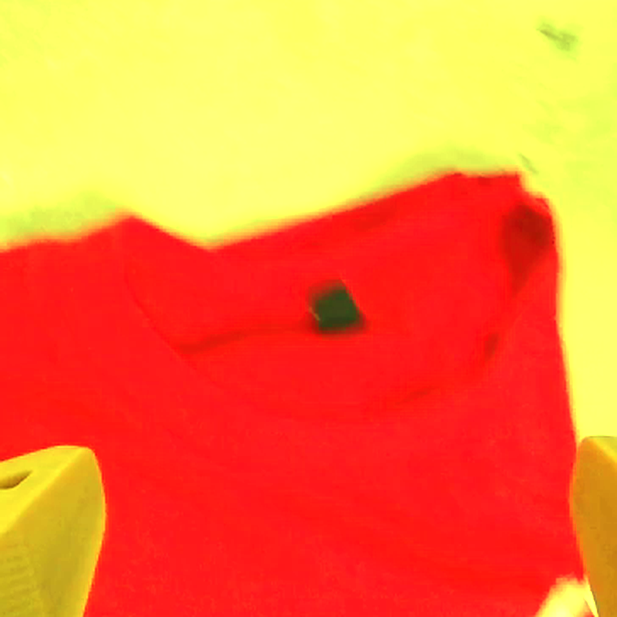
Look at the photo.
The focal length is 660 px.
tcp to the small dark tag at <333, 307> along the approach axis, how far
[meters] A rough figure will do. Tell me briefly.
The axial distance from the jaws to the small dark tag at <333, 307> is 0.12 metres.
